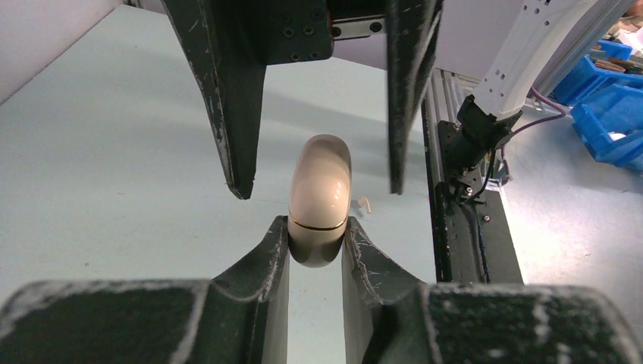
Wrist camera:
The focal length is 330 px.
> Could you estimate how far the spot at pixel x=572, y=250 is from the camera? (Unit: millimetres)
550mm.
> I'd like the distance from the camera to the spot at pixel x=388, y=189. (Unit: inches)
21.9in.
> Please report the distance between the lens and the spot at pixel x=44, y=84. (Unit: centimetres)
54.4cm.
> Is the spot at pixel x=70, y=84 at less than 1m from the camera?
Yes.
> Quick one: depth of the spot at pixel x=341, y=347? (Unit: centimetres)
39.2cm.
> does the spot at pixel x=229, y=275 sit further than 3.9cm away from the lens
Yes.
